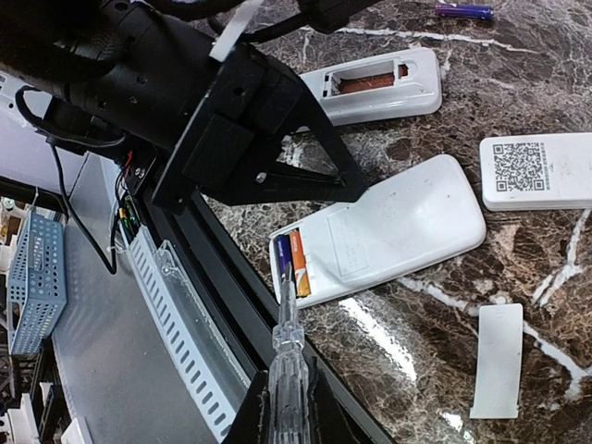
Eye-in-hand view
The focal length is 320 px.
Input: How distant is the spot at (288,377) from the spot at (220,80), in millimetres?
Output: ~91 mm
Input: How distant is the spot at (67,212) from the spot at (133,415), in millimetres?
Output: ~459 mm
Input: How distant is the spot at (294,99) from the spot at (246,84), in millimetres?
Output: ~20 mm
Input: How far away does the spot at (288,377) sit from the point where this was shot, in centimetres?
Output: ~8.4 cm
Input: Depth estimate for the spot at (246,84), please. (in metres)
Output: ~0.091 m
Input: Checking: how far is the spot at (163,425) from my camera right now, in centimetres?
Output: ~25.4 cm
